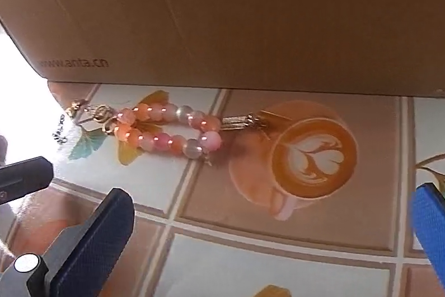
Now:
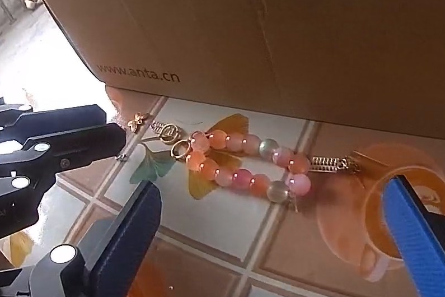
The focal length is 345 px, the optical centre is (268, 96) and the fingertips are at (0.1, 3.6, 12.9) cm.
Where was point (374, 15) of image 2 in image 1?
out of view
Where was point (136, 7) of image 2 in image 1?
[67, 0]
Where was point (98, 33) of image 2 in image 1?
[38, 31]
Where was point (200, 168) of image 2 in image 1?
[127, 137]
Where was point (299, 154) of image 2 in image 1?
[212, 117]
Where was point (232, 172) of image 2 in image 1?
[153, 136]
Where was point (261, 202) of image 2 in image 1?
[180, 160]
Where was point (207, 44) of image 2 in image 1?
[126, 26]
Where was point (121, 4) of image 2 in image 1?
out of view
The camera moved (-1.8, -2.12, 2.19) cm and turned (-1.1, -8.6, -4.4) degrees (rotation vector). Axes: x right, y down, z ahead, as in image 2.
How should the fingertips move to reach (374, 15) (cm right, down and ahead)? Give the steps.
Match in image 1: out of view, so can't triangulate
Depth by eye ≈ 11.3 cm
Right of the camera ≈ 3.6 cm
Down from the camera ≈ -2.8 cm
From the fingertips = (right, down, depth) − fingertips = (3.6, -2.8, 11.3) − (0.1, 3.6, 12.9) = (3.5, -6.4, -1.6) cm
Between the fingers? no
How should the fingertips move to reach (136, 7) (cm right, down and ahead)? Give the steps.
Match in image 1: (67, 0)
Lens distortion: too large to triangulate
Depth by eye ≈ 15.5 cm
Right of the camera ≈ -6.4 cm
Down from the camera ≈ -4.3 cm
From the fingertips = (right, down, depth) − fingertips = (-6.4, -4.3, 15.5) − (0.1, 3.6, 12.9) = (-6.5, -7.9, 2.6) cm
Between the fingers? no
